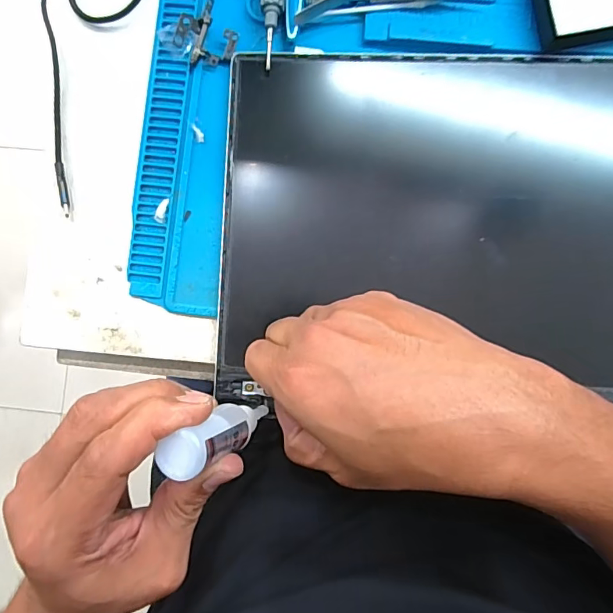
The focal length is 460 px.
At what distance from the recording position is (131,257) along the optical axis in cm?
28.8

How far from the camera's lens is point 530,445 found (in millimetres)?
189

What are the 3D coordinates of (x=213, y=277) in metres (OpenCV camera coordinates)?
(-0.061, -0.019, 0.291)

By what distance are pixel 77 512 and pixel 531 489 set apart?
180 mm

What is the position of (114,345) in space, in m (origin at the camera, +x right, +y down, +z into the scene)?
(-0.126, 0.025, 0.288)

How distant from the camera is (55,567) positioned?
177 millimetres

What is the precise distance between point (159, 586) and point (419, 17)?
356 mm

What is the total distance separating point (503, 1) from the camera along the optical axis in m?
0.31

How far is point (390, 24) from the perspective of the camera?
30.1cm

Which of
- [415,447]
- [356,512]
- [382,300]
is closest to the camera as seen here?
[415,447]

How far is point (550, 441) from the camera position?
189 mm

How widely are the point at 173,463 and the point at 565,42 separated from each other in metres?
0.33

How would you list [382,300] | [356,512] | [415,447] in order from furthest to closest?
[356,512]
[382,300]
[415,447]

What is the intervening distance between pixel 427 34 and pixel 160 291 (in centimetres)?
23.4

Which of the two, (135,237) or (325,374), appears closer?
(325,374)

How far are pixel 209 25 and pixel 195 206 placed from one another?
0.12 metres

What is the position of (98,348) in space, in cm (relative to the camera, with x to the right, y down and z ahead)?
(-13.6, 2.8, 28.6)

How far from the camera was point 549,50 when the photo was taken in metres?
0.30

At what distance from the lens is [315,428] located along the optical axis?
0.20 metres

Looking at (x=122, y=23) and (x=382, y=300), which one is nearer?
(x=382, y=300)

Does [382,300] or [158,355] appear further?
[158,355]

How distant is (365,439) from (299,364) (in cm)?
4.2

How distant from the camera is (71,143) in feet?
0.96
